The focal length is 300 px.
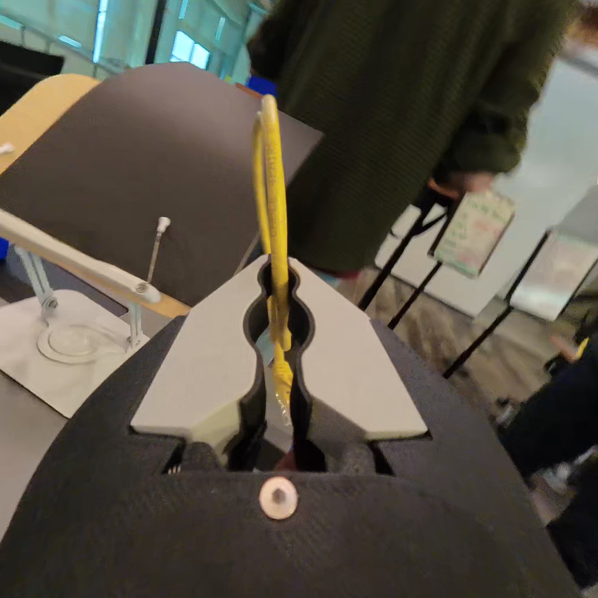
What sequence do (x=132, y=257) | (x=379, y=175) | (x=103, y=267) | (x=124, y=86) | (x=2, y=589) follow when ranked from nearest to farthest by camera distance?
(x=2, y=589), (x=103, y=267), (x=132, y=257), (x=124, y=86), (x=379, y=175)

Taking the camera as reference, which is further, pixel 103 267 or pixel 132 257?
pixel 132 257

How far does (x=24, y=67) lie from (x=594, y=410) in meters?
2.062

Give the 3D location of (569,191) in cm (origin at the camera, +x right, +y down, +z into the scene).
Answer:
(311.0, -126.2, 376.5)

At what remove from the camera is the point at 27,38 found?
3.669m

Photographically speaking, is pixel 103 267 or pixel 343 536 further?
pixel 103 267

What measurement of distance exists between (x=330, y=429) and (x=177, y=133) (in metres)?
0.443

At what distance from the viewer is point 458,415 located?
0.233 ft

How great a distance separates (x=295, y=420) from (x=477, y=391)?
10.063ft

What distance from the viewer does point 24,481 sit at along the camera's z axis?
277 millimetres

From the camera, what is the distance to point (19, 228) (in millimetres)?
289

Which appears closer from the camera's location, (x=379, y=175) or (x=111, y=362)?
(x=111, y=362)

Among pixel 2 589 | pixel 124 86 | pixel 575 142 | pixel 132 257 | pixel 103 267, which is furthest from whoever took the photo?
pixel 575 142

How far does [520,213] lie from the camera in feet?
12.901

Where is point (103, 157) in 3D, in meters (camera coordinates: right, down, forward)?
(-0.242, -0.174, 0.351)

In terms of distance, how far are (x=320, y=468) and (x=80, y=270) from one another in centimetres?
33.1

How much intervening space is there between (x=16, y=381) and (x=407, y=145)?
2.117ft

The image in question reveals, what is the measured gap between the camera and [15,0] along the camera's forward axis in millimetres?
3671

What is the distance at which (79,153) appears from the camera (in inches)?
13.52

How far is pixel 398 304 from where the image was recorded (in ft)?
12.120

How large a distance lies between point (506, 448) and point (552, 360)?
1.843 metres

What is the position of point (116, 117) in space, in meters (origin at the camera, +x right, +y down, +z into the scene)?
(-0.239, -0.237, 0.372)

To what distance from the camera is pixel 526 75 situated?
46.0cm
